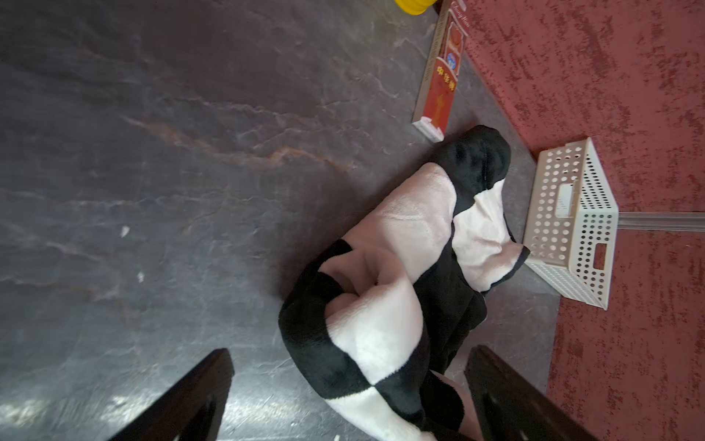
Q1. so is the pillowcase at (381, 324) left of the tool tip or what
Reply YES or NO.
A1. NO

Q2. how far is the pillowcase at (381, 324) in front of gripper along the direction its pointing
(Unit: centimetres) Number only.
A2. 5.8

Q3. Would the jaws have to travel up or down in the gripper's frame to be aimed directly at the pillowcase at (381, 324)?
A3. down

